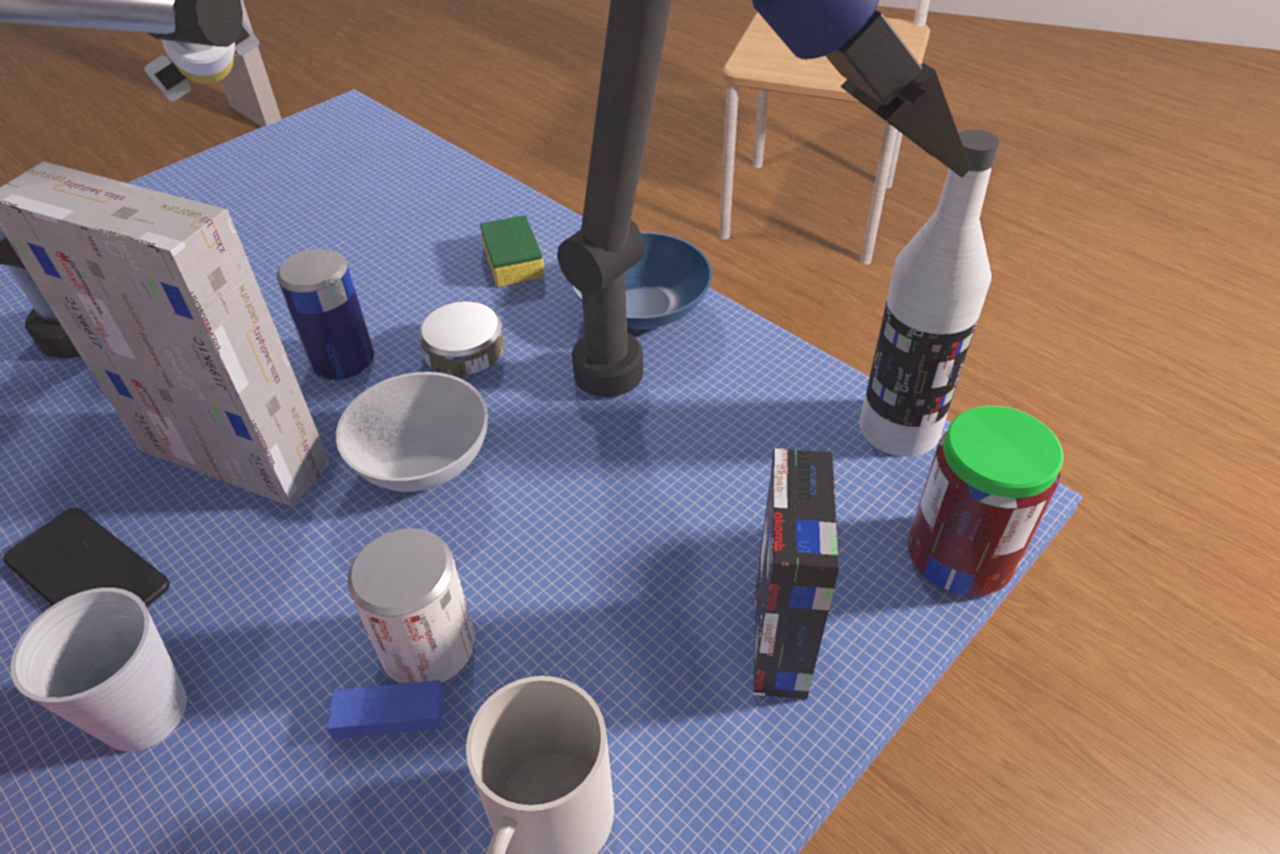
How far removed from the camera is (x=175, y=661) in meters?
0.713

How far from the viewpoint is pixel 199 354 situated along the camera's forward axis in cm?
69.7

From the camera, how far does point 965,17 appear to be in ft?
11.123

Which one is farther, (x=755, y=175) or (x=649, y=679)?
(x=755, y=175)

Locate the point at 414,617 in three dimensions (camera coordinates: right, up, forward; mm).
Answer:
(-155, -131, 622)

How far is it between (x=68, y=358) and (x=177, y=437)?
0.842 ft

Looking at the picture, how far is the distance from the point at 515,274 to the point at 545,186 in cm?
170.2

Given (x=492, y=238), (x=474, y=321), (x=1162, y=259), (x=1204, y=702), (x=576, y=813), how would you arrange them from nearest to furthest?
(x=576, y=813)
(x=474, y=321)
(x=492, y=238)
(x=1204, y=702)
(x=1162, y=259)

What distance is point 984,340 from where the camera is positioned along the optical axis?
2.140 m

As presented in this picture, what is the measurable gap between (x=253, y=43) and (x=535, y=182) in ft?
5.401

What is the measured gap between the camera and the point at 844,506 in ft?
2.647

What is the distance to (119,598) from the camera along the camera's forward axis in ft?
2.102

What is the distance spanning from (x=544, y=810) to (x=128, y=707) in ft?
1.023

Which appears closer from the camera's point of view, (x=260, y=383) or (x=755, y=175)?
(x=260, y=383)

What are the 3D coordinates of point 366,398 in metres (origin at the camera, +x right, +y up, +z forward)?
(-0.256, 0.027, 0.848)

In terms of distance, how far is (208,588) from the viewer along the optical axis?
2.493 feet

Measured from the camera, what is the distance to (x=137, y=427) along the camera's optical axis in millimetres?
835
